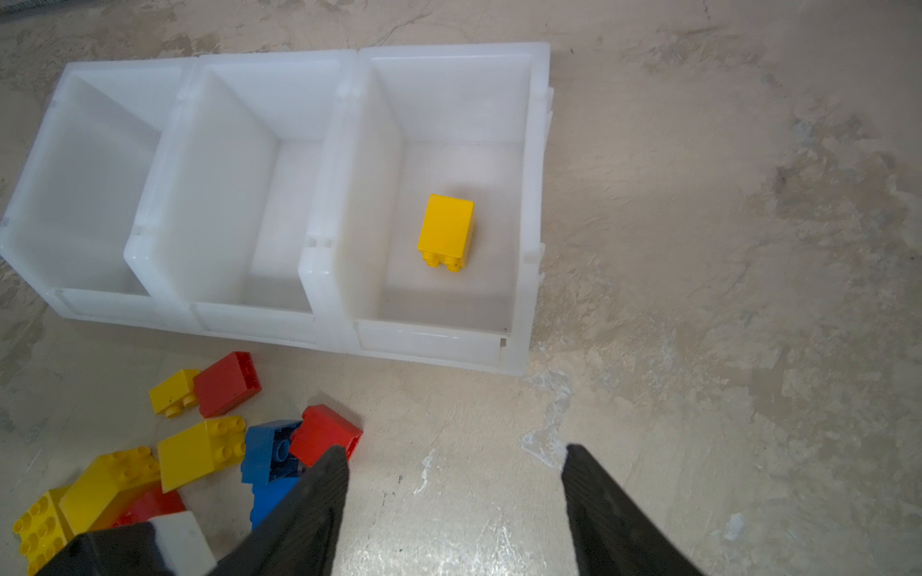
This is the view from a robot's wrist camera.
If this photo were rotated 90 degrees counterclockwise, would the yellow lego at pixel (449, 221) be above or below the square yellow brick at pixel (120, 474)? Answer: above
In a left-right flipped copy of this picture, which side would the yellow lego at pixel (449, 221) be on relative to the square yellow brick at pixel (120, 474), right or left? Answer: left
